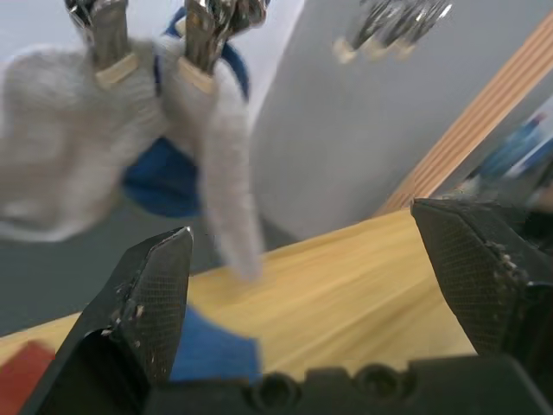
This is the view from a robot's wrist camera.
lens-to-spot at pixel (178, 278) distance: 94mm
farther item, the spot at pixel (515, 318) vs the spot at pixel (498, 106): the spot at pixel (498, 106)
depth of the spot at pixel (470, 290): 76mm
distance from camera to the spot at pixel (281, 264): 347mm
the spot at pixel (359, 234) or the spot at pixel (336, 335) farther away: the spot at pixel (359, 234)
the spot at pixel (336, 335)–the spot at pixel (281, 264) distance: 86mm
measured distance the spot at pixel (498, 106) to the spot at pixel (178, 278): 542mm
distance the spot at pixel (515, 318) to the spot at pixel (470, 290): 13mm
